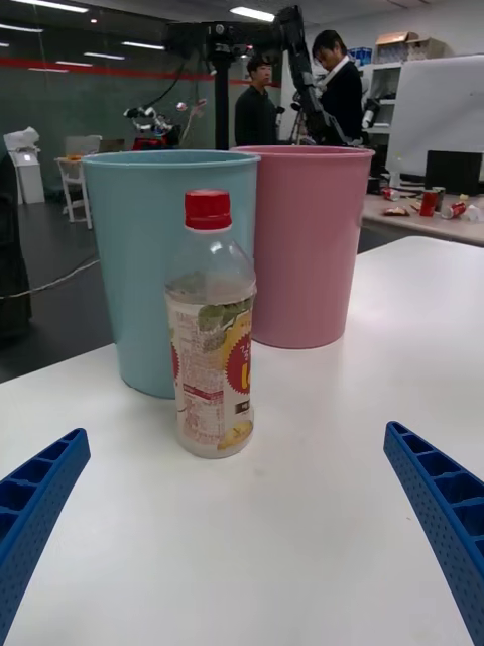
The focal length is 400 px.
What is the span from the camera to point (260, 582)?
0.232 metres

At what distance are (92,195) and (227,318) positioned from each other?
0.169m

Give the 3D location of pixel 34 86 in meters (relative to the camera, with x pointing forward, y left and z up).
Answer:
(5.789, 3.038, 3.523)

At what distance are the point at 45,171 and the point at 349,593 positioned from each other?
7.131m

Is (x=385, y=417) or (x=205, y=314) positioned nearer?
(x=205, y=314)

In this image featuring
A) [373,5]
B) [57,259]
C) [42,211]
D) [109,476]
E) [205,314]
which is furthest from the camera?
[373,5]

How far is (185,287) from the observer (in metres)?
0.267

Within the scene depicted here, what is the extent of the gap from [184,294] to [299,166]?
0.665 ft

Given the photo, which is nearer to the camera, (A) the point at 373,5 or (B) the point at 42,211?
(B) the point at 42,211

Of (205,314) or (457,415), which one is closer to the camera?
(205,314)

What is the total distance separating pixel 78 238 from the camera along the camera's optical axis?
424.5cm

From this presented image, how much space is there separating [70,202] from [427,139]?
507.8cm

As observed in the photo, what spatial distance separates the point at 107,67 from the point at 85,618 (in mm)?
7830

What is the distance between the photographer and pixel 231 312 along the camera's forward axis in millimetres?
273

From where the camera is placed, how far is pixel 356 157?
1.297 feet

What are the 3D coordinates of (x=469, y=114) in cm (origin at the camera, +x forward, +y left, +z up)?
(524.1, -305.8, 281.2)

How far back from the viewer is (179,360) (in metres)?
0.298

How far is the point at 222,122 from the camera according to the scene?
89.2 cm

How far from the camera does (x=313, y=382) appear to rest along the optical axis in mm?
425

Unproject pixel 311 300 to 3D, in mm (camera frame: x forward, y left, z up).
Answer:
(457, -81, 29)

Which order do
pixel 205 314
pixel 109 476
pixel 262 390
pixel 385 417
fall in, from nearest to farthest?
1. pixel 205 314
2. pixel 109 476
3. pixel 385 417
4. pixel 262 390

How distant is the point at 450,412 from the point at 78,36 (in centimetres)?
767.9

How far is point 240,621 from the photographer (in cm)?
21.3
